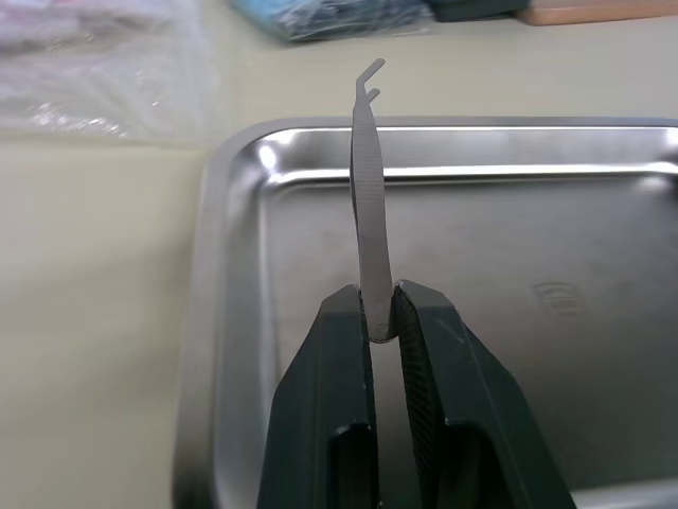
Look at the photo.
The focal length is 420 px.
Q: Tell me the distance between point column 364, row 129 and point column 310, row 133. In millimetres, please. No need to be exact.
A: 95 millimeters
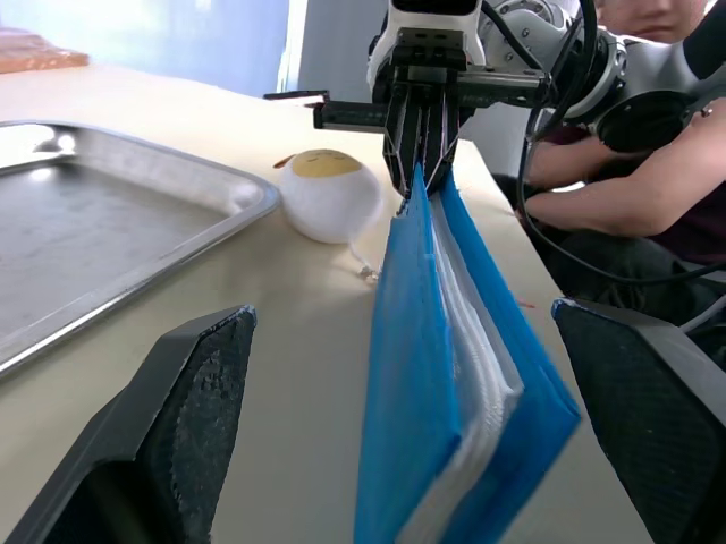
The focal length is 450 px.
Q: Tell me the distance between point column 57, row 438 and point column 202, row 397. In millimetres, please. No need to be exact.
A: 100 millimeters
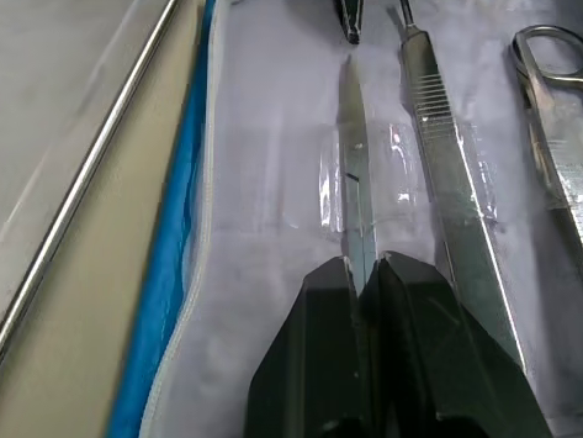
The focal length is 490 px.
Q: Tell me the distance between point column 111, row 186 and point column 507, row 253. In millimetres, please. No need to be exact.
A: 95 millimeters
